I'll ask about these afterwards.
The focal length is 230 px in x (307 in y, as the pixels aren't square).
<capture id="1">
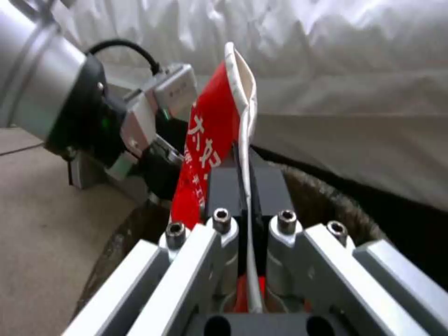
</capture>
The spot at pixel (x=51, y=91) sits 14 centimeters from the camera.
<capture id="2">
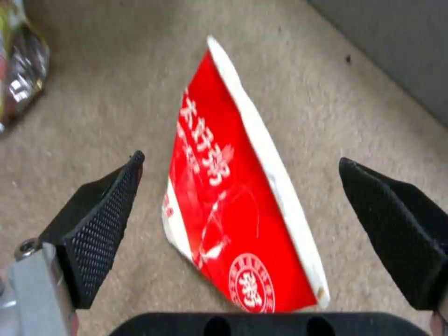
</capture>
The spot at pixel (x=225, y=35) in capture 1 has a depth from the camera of 33 centimeters.
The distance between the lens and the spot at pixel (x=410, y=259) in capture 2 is 8 centimeters.
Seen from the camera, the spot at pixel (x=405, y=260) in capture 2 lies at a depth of 8 centimeters.
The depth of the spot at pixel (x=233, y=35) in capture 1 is 33 centimeters.
